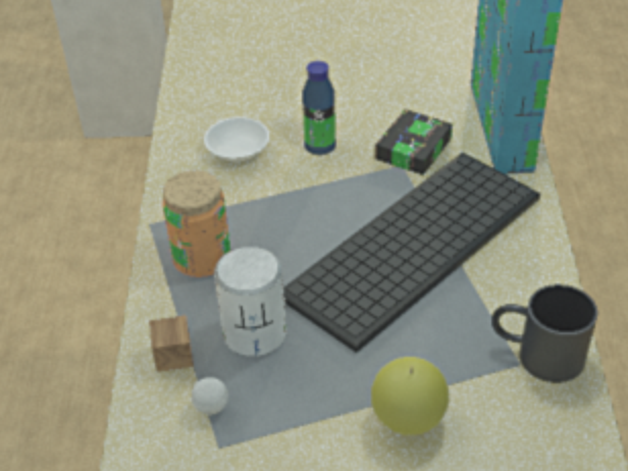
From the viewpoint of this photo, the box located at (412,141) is 1411 millimetres away.
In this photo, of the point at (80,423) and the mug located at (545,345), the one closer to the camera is the mug located at (545,345).
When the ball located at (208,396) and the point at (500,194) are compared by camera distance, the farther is the point at (500,194).
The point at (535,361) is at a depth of 1126 millimetres.
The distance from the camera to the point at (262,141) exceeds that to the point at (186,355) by 294 millimetres.
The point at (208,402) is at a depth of 1091 millimetres.
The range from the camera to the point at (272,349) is 1173 millimetres.
